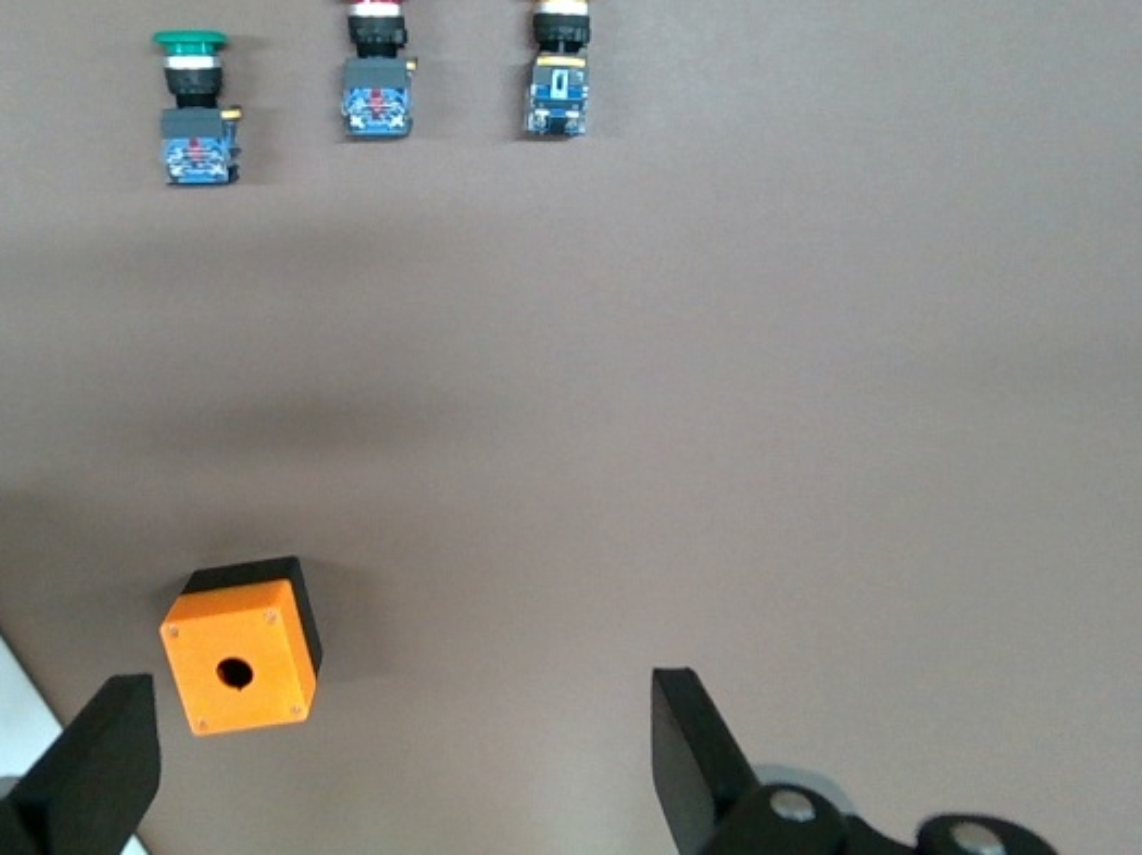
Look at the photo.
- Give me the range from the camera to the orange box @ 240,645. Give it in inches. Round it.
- It's roughly 19 inches from the lens.
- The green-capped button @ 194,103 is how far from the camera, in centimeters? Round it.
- 44 centimeters, roughly.
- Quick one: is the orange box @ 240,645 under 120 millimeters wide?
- yes
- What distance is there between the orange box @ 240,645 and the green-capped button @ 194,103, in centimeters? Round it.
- I'd say 30 centimeters.
